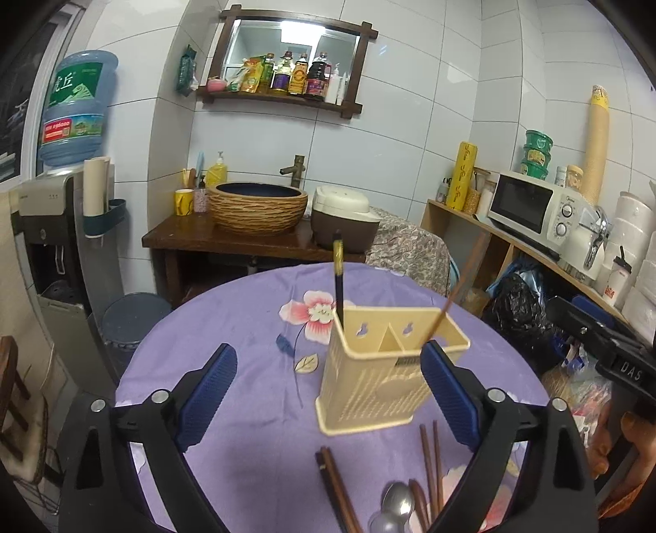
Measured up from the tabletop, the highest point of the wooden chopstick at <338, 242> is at 21.8 cm.
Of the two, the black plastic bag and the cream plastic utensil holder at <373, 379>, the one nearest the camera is the cream plastic utensil holder.
